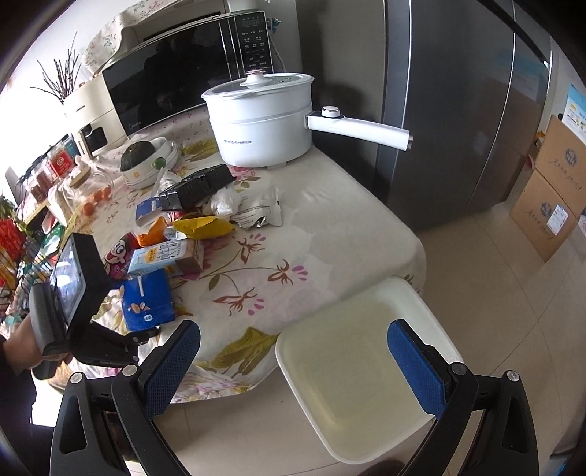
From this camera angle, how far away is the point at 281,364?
268 mm

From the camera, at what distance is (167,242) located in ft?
0.960

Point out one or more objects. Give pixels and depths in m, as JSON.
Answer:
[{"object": "white bin", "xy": [362, 366], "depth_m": 0.410}]

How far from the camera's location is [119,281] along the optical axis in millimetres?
249

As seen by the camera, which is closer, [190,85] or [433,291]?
[190,85]

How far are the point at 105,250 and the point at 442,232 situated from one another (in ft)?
3.254

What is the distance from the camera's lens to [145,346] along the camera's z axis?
0.796ft

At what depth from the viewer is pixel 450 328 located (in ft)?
1.628

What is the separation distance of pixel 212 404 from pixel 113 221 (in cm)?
50.8

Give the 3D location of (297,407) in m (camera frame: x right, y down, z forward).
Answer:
(0.007, 0.347, 0.439)

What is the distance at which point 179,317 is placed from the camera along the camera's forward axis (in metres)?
0.260

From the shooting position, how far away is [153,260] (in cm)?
27.3

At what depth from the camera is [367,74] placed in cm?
35.7

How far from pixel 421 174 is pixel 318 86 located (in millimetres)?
469

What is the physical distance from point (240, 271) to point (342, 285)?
135 mm

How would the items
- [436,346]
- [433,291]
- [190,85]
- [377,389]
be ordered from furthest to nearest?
[433,291] → [190,85] → [377,389] → [436,346]

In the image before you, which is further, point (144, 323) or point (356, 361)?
point (356, 361)

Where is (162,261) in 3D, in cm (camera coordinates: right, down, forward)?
(-17.9, 0.6, 27.1)
